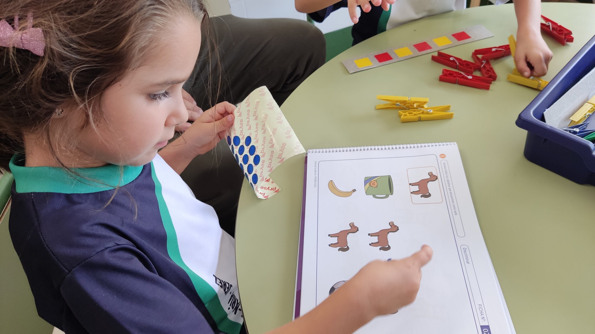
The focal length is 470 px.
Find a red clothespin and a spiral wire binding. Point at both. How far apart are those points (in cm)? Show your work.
Red clothespin: pixel (465, 79), depth: about 67.7 cm
Spiral wire binding: pixel (378, 147), depth: about 60.8 cm
Gap across the image: about 17.2 cm
Depth gap = 67.7 - 60.8 = 6.9 cm
Distance = sqrt(gap across the image^2 + depth gap^2) = sqrt(17.2^2 + 6.9^2) = 18.5 cm
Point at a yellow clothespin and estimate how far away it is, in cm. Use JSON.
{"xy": [426, 113], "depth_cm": 64.0}
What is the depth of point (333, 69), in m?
0.745
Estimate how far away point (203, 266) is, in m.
0.590
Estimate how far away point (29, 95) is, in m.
0.436
